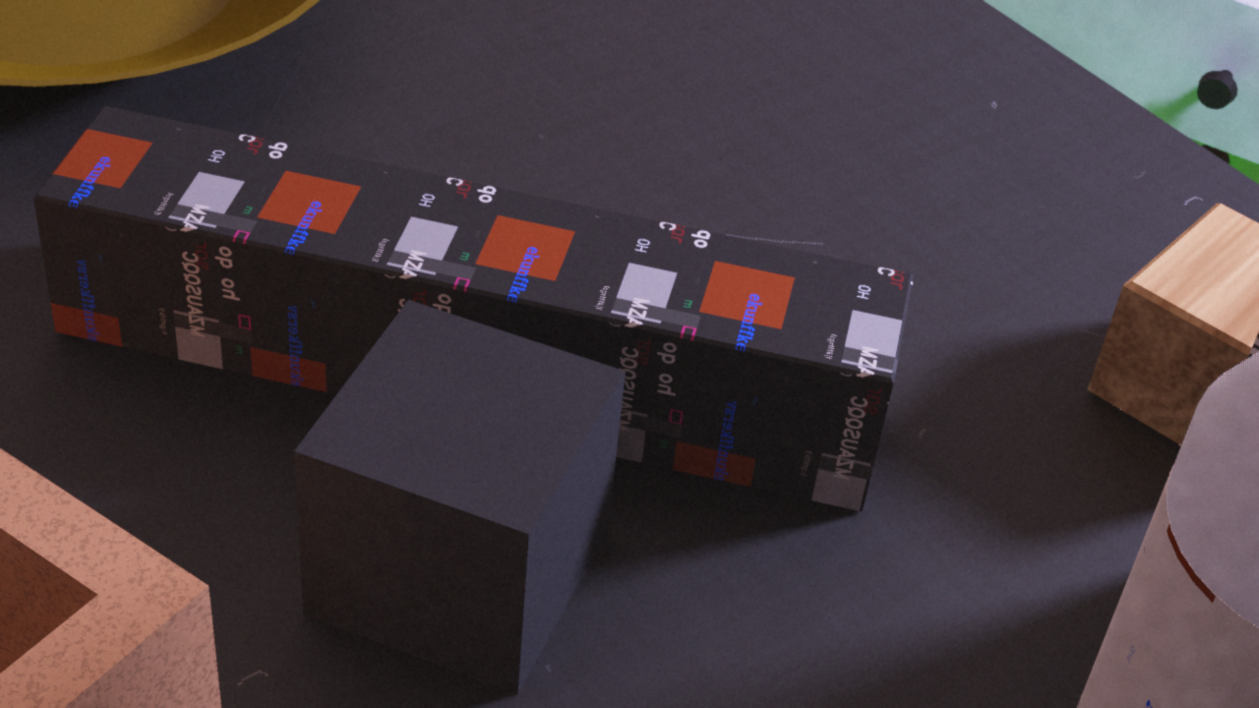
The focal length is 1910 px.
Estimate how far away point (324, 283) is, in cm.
44.4
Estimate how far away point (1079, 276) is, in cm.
52.6
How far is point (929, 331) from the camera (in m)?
0.50
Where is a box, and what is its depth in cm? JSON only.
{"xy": [569, 277], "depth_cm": 44.1}
